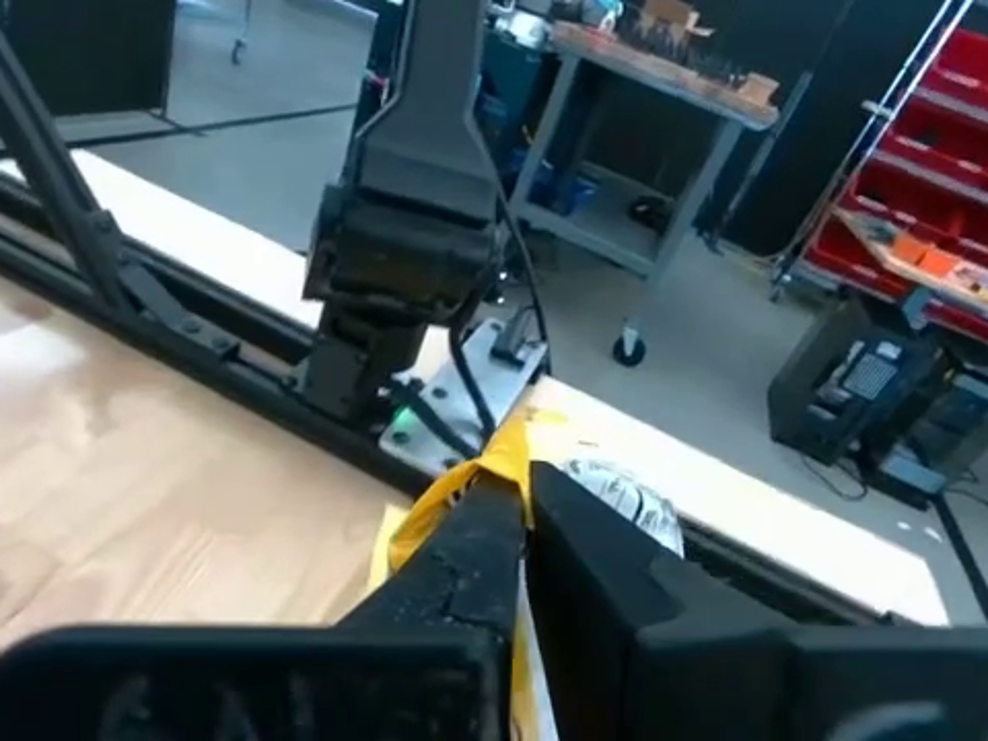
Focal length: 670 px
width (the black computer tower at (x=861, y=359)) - 591 millimeters
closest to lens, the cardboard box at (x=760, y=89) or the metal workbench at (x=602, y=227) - the cardboard box
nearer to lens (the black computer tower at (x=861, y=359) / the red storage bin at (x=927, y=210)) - the black computer tower
